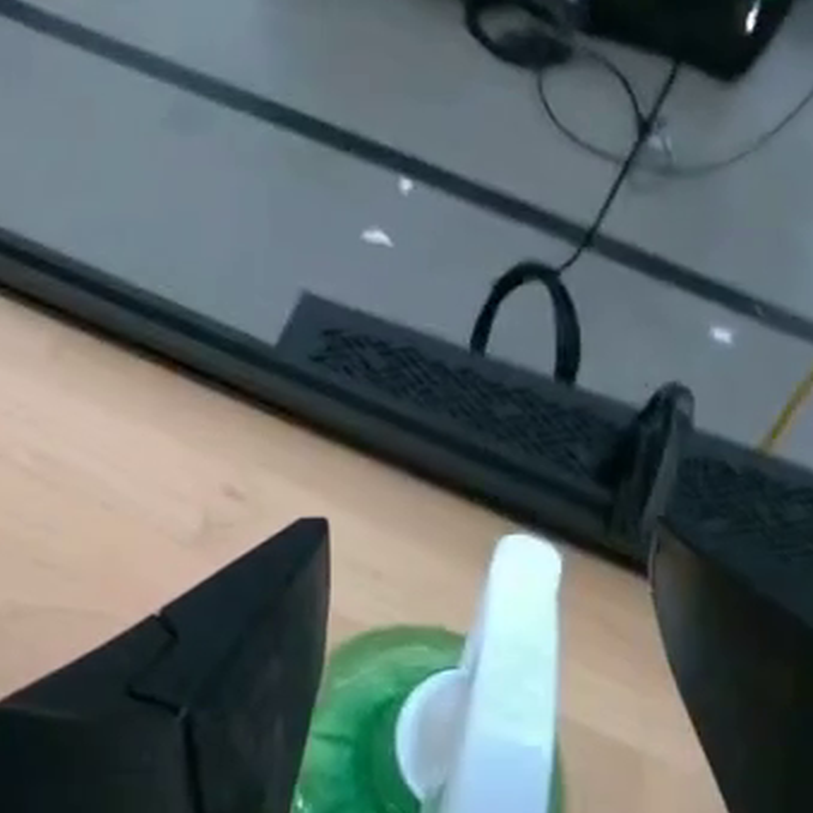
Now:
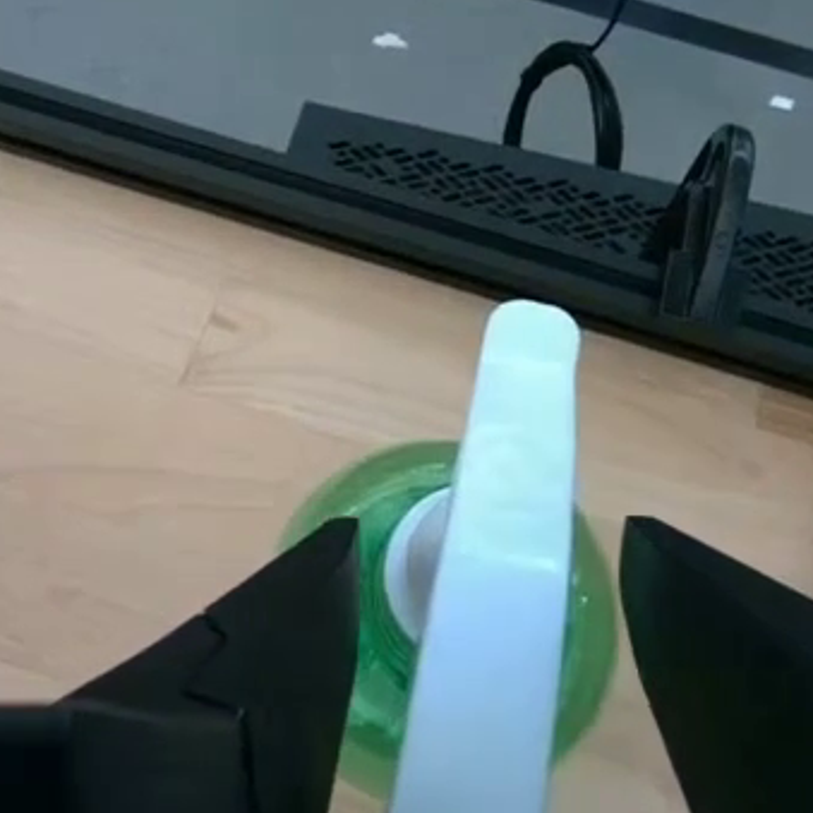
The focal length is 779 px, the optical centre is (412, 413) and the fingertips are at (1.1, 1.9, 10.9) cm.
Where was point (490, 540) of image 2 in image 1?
[499, 725]
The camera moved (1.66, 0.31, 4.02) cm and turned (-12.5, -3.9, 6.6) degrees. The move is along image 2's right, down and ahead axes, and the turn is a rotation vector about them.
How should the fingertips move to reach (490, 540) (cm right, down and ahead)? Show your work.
Same point in image 1: (499, 725)
Lens distortion: small
Corrected for the turn = (499, 725) rotated by (12.5, 3.9, -6.6) degrees = (571, 529)
Parallax in x = 571 − 490 = 81 px
Pixels from centre = 571 − 412 = 159 px
Depth = (focal length × move right − pixels from centre × move ahead) / parallax = (779 × 1.66 − 159 × 4.02) / 81 = (1293.14 − 639.18) / 81 = 653.96 / 81 = 8.1 cm
Right of the camera = (x − centre x) × depth / focal length = (490 − 412) × 8.1 / 779 = 0.8 cm
Down from the camera = (y − centre y) × depth / focal length = (540 − 413) × 8.1 / 779 = 1.3 cm
From the fingertips = (right, down, depth) − fingertips = (0.8, 1.3, 8.1) − (1.1, 1.9, 10.9) = (-0.3, -0.6, -2.8) cm
Would the fingertips close on that exact spot? maybe
